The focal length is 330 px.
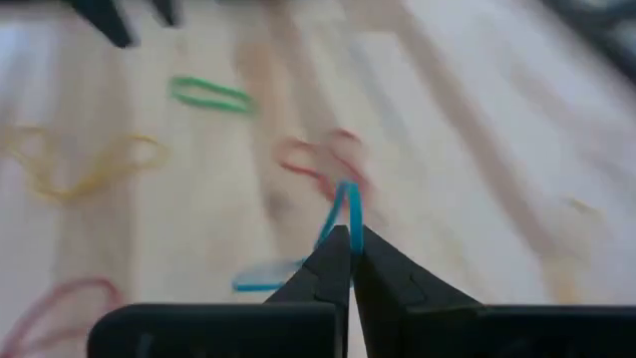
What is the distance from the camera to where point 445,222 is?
240 mm

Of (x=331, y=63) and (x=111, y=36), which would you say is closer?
(x=111, y=36)

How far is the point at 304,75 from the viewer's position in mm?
311

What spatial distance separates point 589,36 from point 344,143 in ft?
1.13

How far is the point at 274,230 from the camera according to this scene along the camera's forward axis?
22.6 cm

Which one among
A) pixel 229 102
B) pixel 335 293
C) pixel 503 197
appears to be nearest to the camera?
pixel 335 293

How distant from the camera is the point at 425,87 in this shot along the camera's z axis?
0.32m

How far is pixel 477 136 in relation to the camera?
0.949 ft

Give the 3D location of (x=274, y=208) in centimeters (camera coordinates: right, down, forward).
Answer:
(-3.2, 2.1, 23.5)

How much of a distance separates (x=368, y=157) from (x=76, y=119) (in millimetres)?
239

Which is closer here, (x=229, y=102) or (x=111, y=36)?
(x=111, y=36)

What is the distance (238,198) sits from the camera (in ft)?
0.78

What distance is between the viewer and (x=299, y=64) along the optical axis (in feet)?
1.05

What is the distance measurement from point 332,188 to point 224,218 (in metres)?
0.08

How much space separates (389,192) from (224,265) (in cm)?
13.2

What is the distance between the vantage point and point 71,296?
19.2 cm

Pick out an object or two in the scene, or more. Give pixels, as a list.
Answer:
- blue rubber band (347, 204)

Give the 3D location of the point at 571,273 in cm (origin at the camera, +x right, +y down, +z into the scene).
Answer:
(18.0, 6.7, 22.7)
